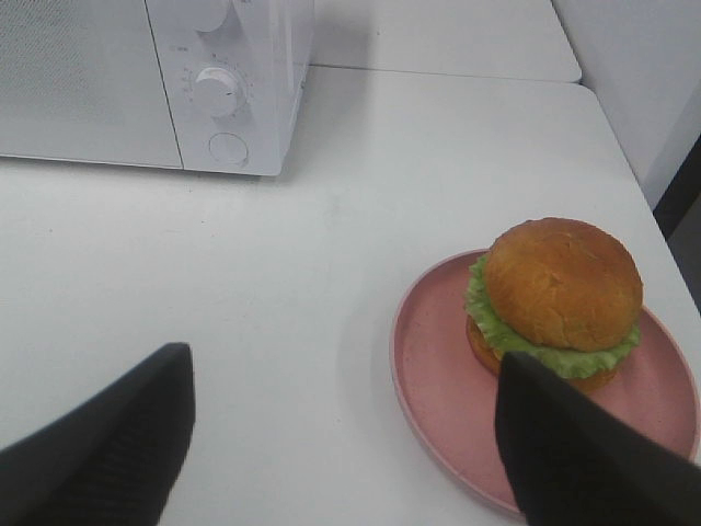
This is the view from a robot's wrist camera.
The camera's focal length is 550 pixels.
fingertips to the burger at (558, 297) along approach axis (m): 0.194
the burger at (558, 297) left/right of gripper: right
